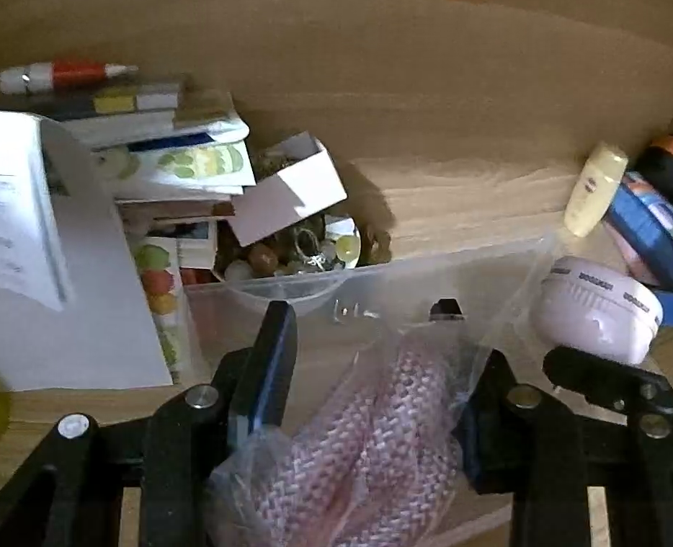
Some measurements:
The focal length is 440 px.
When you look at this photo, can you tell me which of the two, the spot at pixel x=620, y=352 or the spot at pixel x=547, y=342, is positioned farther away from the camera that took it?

spot at pixel x=547, y=342

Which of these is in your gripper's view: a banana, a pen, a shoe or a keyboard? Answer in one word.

Pen

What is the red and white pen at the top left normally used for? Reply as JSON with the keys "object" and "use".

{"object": "pen", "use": "writing"}

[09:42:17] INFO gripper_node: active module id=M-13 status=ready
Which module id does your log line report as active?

Module M-13

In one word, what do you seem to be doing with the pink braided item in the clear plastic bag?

Grasping

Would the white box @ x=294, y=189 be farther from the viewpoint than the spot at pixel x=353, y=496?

Yep

